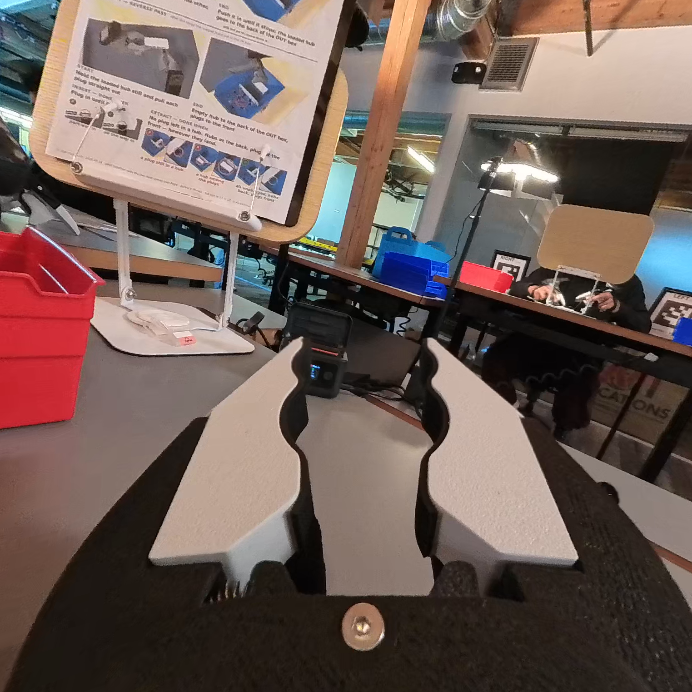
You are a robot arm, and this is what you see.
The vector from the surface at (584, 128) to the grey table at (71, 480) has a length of 4.3 metres.
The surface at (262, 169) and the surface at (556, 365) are 1.5 metres apart.
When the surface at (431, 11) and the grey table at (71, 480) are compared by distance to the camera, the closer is the grey table at (71, 480).
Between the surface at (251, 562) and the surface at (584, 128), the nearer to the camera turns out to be the surface at (251, 562).
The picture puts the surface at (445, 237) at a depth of 4.0 metres.
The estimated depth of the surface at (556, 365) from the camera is 1.5 metres.
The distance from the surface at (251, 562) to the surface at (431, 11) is 4.0 metres.
